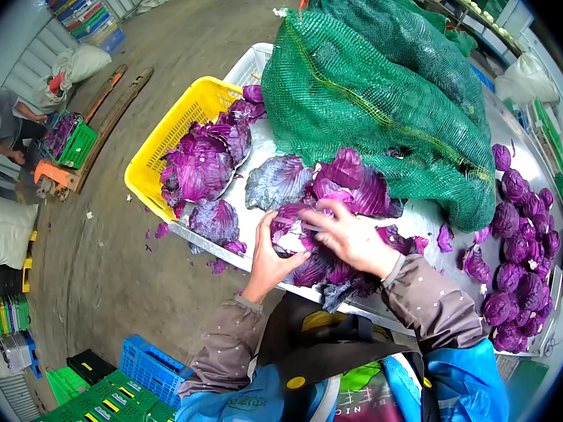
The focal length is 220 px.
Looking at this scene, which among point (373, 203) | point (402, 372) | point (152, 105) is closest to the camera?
point (402, 372)

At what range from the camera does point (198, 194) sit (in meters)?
0.477

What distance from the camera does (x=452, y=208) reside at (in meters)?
0.410

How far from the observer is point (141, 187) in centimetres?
80.1

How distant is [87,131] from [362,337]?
6.677 ft

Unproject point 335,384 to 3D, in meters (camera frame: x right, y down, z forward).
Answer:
(0.064, 0.189, 0.174)

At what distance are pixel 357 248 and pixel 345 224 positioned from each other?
0.039 meters

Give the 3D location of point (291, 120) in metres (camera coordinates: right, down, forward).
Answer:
(0.021, -0.180, 0.401)

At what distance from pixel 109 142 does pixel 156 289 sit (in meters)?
1.257

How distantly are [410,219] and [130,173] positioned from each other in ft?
3.239

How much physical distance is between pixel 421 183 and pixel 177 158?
21.48 inches

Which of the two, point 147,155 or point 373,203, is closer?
point 373,203

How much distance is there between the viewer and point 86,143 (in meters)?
1.137

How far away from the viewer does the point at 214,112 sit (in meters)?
0.992

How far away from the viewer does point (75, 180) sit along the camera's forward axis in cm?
118.9

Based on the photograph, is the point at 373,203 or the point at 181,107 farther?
the point at 181,107

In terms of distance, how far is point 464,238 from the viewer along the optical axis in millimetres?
455

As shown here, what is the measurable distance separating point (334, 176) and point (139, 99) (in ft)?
6.046

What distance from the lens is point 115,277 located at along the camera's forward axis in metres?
1.207

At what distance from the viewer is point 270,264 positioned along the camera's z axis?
0.347 meters

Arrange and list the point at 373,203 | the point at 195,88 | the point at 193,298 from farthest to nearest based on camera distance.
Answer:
the point at 193,298 → the point at 195,88 → the point at 373,203

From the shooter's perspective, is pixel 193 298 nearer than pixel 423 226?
No

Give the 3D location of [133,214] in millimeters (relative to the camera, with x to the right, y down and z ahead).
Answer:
(-1036, 16, 1256)
